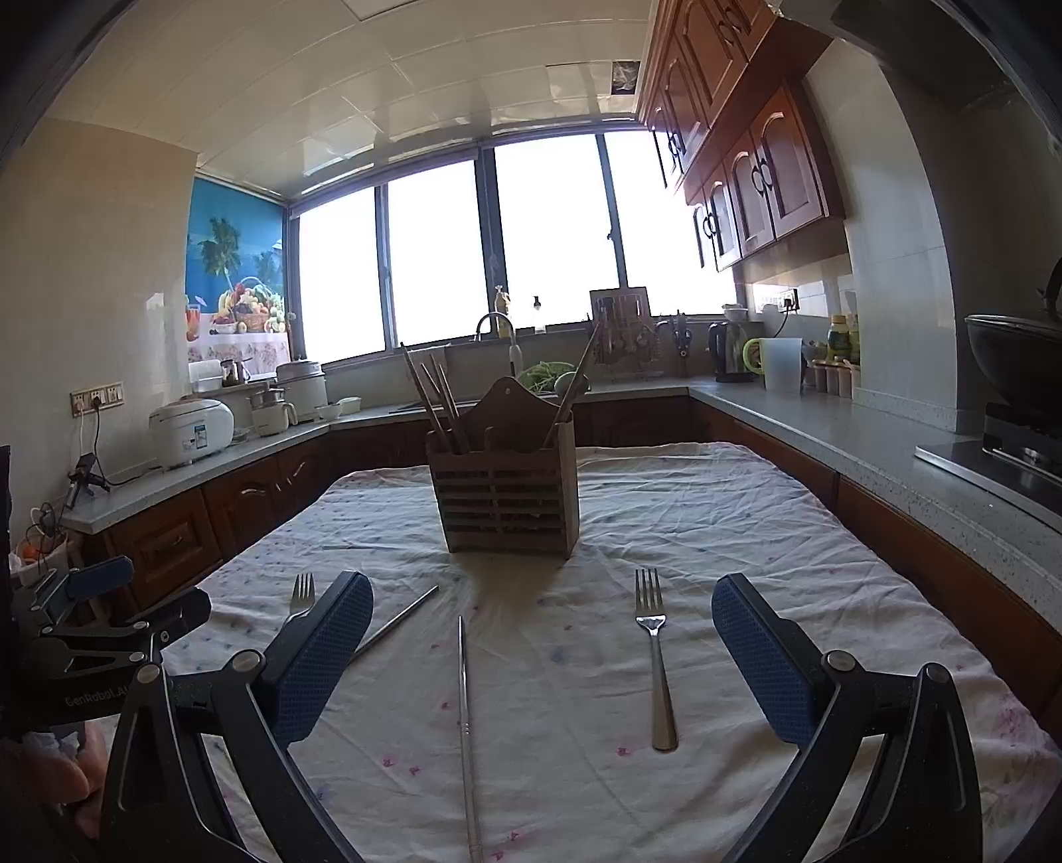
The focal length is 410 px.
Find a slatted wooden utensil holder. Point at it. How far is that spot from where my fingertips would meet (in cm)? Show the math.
Where the fingertips would meet: pixel (542, 568), depth ≈ 12.9 cm
Slatted wooden utensil holder: pixel (506, 496), depth ≈ 41.2 cm
Forward = object depth - fingertip depth = 41.2 - 12.9 = 28.3 cm
Right of the fingertips ≈ -3.4 cm
Down from the fingertips ≈ 0.4 cm
Straight-line distance = √(forward² + right² + down²) = √(28.3² + (-3.4)² + 0.4²) = 28.5 cm
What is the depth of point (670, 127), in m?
1.282
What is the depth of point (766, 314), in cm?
167.0
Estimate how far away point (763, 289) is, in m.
1.658
